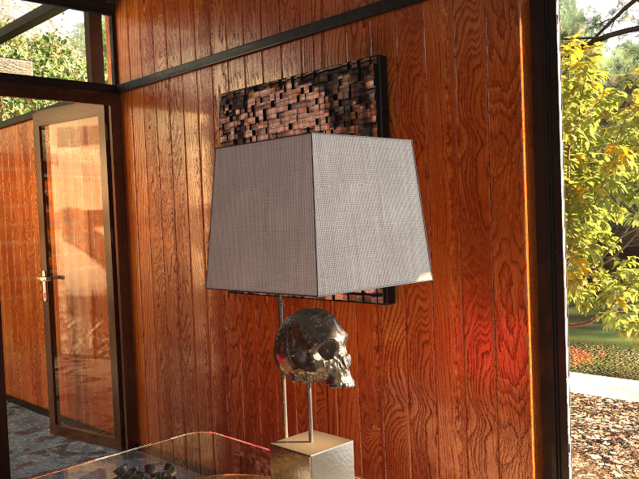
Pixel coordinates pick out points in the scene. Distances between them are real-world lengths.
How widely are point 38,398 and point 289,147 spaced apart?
4186mm

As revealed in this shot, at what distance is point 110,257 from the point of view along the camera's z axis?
3.88 metres

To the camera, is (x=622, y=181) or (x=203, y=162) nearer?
(x=622, y=181)

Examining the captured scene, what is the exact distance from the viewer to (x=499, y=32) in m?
2.21

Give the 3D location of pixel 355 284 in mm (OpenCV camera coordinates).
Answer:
(63, 79, 1252)

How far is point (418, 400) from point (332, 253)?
1430 millimetres

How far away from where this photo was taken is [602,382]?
211 centimetres

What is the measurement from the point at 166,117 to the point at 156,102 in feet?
0.42

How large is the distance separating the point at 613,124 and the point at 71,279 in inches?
122

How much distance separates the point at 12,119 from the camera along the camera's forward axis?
4828 millimetres

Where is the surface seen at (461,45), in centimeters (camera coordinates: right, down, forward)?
(45, -62, 231)

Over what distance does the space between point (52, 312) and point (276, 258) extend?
11.0 ft

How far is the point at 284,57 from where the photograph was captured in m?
2.91

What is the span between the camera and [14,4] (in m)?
3.48

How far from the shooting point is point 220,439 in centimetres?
194

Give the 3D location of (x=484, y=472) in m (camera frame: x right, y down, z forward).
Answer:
(0.54, 0.76, 2.32)

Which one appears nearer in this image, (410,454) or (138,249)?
(410,454)

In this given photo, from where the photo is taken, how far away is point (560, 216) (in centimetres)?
217

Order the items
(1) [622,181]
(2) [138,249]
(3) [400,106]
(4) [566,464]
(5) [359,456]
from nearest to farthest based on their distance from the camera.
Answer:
(1) [622,181] < (4) [566,464] < (3) [400,106] < (5) [359,456] < (2) [138,249]

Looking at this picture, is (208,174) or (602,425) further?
(208,174)

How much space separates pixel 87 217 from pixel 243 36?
152cm

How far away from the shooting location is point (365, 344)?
8.76 feet

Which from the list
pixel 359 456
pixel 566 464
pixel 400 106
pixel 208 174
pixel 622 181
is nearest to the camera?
pixel 622 181
